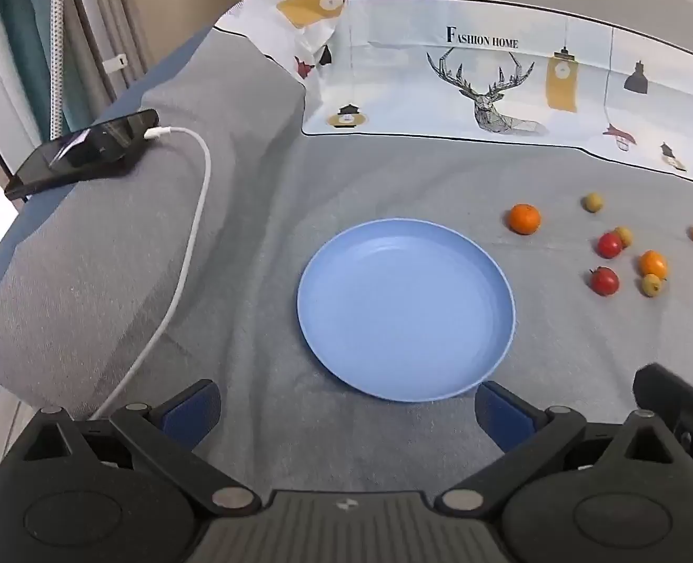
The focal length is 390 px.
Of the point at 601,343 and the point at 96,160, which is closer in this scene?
the point at 96,160

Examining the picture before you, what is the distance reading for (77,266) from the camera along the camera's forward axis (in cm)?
20.7

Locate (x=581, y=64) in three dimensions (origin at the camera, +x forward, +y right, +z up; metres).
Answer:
(0.530, 0.421, 0.393)

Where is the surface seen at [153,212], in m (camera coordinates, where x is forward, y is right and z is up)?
(0.255, -0.139, 0.050)

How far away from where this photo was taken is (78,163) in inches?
9.77

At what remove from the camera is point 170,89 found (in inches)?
12.64

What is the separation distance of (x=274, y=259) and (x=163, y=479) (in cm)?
35.5

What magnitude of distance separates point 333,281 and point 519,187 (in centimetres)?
28.9

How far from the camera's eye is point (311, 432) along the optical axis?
295mm

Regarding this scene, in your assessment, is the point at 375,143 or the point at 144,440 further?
the point at 375,143

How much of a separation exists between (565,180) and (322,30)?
440 millimetres

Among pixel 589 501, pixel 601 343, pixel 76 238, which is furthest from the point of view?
pixel 601 343

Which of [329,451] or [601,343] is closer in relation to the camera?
[329,451]

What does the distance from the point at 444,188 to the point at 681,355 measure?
35.8 cm

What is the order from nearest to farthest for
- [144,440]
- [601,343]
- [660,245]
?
[144,440] < [601,343] < [660,245]

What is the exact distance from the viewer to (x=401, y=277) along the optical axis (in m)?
0.382

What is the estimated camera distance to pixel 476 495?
5.9cm

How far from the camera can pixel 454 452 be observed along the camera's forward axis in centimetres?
28.2

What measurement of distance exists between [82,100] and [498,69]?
0.836 meters

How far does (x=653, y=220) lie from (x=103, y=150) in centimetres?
66.0

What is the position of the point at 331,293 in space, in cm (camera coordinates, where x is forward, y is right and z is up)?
(36.7, -1.4, -1.2)

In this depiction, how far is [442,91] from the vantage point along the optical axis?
0.605 m

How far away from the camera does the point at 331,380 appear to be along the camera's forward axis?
318mm
